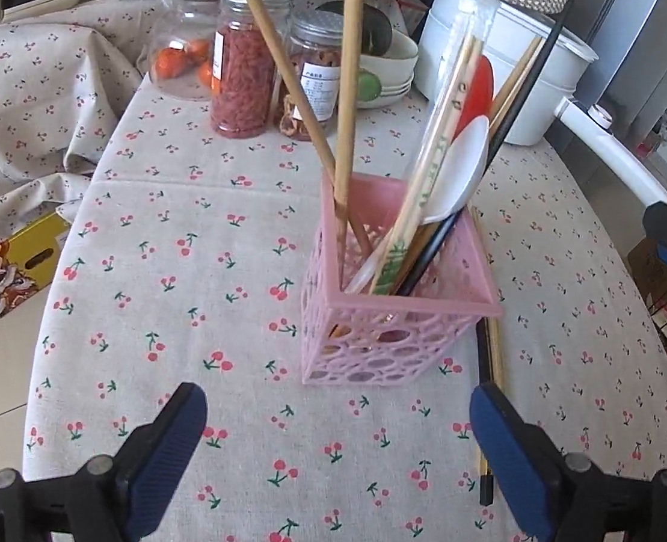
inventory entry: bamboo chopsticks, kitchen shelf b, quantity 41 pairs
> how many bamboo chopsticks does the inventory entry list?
41 pairs
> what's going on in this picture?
a gripper is facing a pink basket of chopsticks and spoons on a cloth-covered table, with jars and bowls behind it.
> Measure the straight-line distance from the white spoon near [464, 170] to the pink basket near [388, 326].
2.9 in
> Camera distance of the jars near [245, 74]?
10.6 in
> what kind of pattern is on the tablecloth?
it has little red cherries with green stems and leaves scattered over a pale background.
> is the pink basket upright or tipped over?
upright
